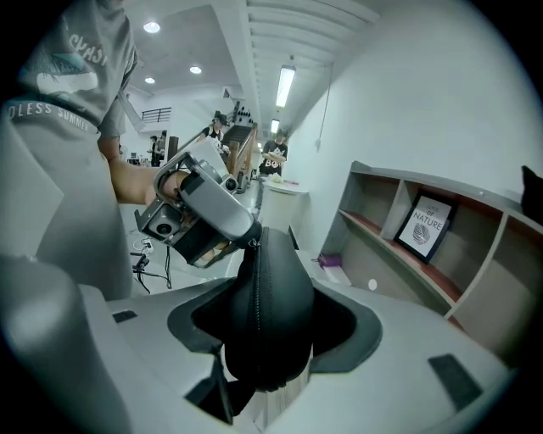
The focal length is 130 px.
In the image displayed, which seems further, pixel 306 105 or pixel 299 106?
pixel 299 106

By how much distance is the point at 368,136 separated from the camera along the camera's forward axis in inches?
23.15

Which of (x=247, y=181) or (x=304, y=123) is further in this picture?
(x=247, y=181)

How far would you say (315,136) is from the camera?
1547mm

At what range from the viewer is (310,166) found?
5.311 feet

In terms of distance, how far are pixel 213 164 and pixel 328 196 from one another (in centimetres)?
104.5

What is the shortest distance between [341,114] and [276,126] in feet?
10.382

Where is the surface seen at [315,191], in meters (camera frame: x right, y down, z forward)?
(0.467, -0.274, 1.343)

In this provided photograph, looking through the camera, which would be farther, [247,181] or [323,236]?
[247,181]

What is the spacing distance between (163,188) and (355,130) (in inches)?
43.03

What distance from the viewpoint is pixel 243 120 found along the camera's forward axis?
4965 mm

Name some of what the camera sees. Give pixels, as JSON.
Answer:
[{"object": "zipper", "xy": [256, 289]}]

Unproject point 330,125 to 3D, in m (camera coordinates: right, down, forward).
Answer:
(0.615, -0.974, 1.116)

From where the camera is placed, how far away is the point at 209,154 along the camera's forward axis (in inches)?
5.85

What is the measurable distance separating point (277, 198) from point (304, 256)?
0.593 m

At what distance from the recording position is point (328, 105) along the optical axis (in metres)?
1.163

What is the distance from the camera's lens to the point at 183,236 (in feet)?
0.422

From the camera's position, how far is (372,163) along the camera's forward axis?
0.563m
